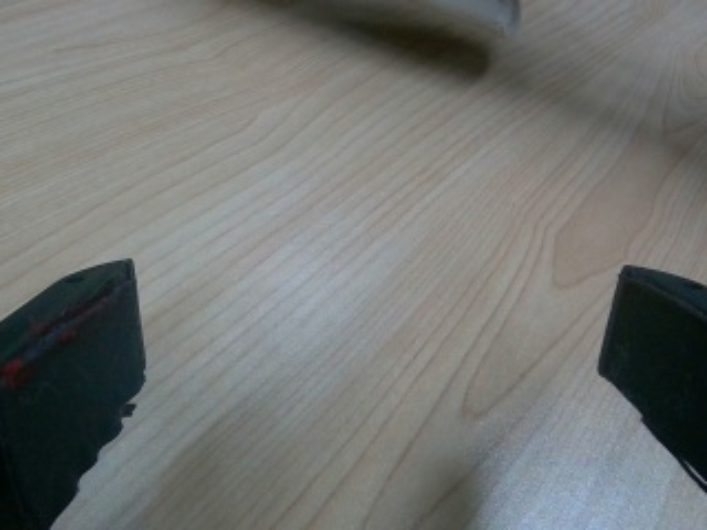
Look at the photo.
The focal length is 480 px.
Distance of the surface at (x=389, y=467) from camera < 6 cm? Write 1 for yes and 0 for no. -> 0
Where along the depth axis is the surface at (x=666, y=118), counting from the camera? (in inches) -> That's 9.4 in.
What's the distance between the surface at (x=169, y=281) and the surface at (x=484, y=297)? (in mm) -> 95 mm or so.
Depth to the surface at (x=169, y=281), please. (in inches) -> The surface at (x=169, y=281) sits about 5.4 in away.
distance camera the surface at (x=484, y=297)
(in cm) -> 15.0 cm.
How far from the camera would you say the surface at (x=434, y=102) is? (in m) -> Approximately 0.221 m.
